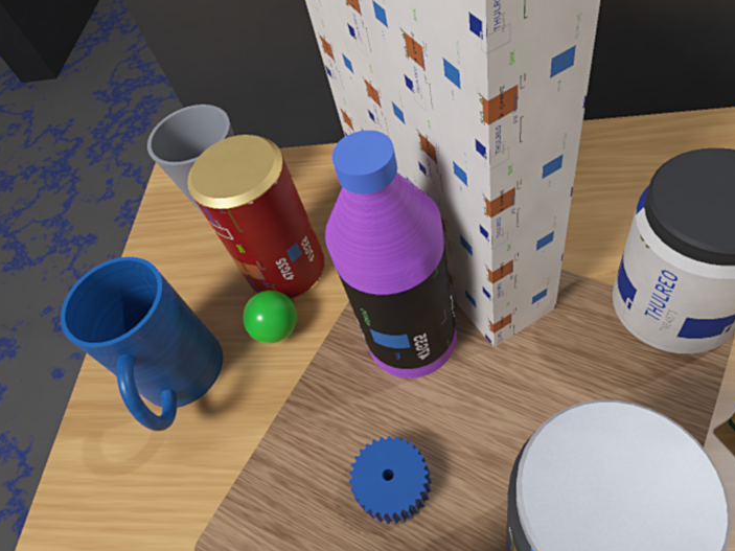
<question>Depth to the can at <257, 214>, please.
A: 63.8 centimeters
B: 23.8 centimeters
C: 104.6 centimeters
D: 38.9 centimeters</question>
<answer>D</answer>
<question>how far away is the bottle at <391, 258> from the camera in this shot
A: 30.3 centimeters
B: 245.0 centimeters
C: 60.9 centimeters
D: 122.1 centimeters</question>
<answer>A</answer>
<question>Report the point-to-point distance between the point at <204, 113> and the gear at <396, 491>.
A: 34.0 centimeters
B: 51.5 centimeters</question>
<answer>A</answer>
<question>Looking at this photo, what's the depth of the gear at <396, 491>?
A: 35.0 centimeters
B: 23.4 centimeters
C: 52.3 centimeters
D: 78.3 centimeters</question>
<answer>A</answer>
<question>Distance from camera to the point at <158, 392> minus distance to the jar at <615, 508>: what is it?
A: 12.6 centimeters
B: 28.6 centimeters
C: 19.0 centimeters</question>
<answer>C</answer>
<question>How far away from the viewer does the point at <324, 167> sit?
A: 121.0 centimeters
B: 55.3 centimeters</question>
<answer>B</answer>
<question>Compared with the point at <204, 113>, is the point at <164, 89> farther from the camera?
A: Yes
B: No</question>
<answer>A</answer>
